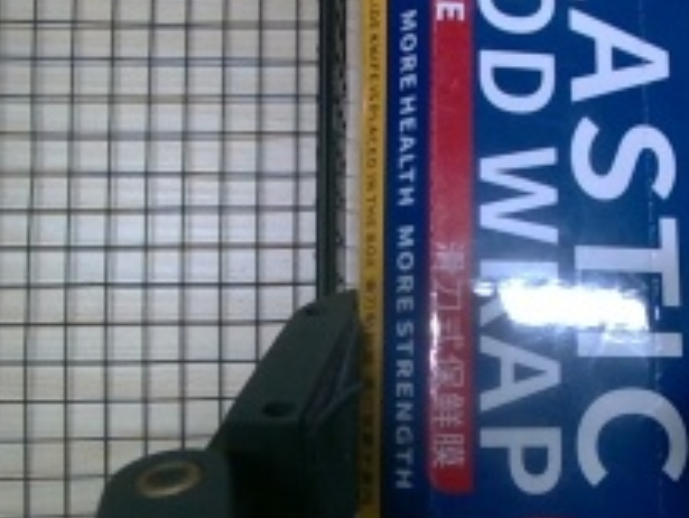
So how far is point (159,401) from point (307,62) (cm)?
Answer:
~13.0 centimeters
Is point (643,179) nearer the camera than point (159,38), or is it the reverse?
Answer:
Point (643,179).
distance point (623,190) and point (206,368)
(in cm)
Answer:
About 20.1 centimeters.
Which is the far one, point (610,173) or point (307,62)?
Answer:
Probably point (307,62).
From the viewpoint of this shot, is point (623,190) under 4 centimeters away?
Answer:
No.
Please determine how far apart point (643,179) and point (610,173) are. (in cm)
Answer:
Around 0.4 centimeters, point to point.
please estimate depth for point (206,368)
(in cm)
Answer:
I'd say 26.3 centimeters.
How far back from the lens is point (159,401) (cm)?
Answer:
It's about 26.3 centimeters away.
